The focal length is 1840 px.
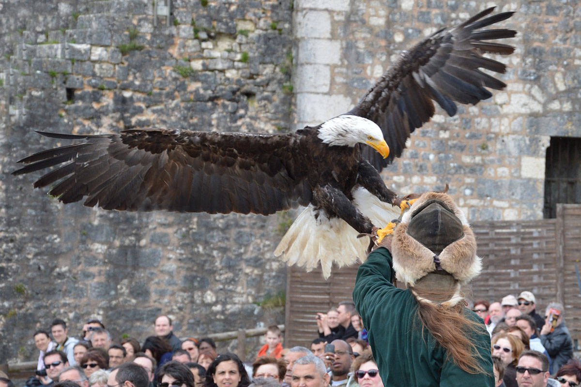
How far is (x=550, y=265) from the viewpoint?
21.0 meters

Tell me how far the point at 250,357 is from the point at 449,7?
16.4 ft

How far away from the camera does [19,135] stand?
21.3 m

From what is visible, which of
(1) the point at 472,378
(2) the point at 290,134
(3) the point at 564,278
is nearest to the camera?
(1) the point at 472,378

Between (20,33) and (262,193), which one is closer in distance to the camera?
(262,193)

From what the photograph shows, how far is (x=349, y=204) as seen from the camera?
1152cm

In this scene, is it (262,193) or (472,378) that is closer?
(472,378)

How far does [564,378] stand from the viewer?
11195 millimetres

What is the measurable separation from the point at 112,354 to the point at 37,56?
709cm

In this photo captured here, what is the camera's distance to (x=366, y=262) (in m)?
6.42

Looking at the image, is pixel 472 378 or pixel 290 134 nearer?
pixel 472 378

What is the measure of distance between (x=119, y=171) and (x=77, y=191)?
0.34 metres

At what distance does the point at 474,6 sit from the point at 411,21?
33.4 inches

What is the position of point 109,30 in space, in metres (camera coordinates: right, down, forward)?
(-2.11, -1.90, 21.42)

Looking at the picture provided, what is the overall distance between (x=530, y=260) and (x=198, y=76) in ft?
14.6

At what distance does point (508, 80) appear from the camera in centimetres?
2273

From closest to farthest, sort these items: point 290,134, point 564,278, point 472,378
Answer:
point 472,378, point 290,134, point 564,278

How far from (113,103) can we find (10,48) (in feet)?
4.51

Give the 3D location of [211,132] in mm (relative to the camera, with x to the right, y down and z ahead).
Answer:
(-534, -412, 12477)

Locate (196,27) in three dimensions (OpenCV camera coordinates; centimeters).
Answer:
(-112, -196, 2178)

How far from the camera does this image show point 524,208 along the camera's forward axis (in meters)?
22.8

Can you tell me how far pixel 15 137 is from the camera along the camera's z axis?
21.3m

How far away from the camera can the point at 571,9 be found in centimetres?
2309
